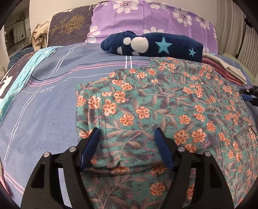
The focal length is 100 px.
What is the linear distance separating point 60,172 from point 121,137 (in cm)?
9.4

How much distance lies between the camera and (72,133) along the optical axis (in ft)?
0.386

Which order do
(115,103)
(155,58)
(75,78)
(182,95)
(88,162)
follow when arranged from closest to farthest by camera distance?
(88,162) < (115,103) < (182,95) < (75,78) < (155,58)

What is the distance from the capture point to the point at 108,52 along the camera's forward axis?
354mm

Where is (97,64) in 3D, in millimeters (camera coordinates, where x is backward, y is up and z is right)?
(-253, 112, -85)

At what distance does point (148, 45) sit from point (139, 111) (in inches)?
9.88

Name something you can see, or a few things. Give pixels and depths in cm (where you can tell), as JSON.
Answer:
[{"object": "purple flowered pillow", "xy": [153, 19]}, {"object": "floral garment", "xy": [161, 103], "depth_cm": 14.3}, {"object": "navy star-print fleece", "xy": [153, 44], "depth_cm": 26.7}]

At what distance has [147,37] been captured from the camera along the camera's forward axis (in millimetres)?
266

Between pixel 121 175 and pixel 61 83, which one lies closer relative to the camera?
pixel 121 175

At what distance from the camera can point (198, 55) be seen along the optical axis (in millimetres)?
227

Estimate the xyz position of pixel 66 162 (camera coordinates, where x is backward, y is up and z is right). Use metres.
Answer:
(-0.054, -0.043, -0.046)

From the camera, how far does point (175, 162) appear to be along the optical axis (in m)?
0.061

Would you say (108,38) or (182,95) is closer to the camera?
(182,95)

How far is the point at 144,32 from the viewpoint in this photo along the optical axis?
691 millimetres

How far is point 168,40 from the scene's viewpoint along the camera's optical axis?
0.245m

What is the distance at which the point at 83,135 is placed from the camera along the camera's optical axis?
10.2 centimetres

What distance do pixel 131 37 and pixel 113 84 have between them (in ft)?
0.749

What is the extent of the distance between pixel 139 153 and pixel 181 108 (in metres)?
0.095
